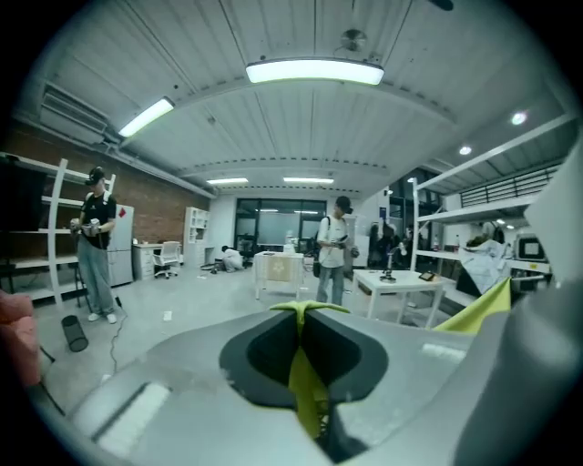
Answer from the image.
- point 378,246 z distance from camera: 3.994 m
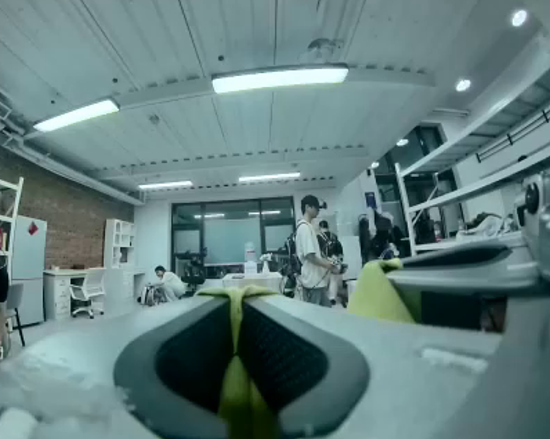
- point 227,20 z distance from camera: 1.092 m
